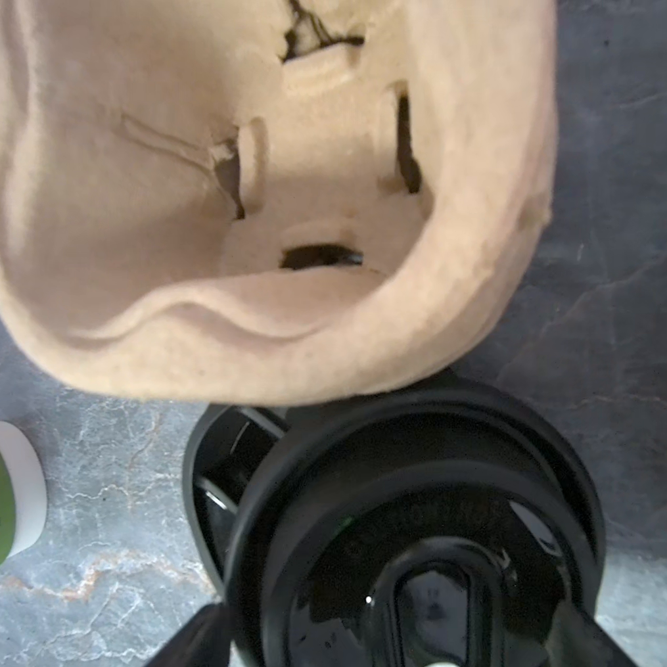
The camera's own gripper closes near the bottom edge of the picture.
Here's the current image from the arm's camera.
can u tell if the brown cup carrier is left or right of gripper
left
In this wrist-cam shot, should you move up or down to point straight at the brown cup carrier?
up
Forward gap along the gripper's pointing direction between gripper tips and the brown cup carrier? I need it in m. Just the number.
0.054
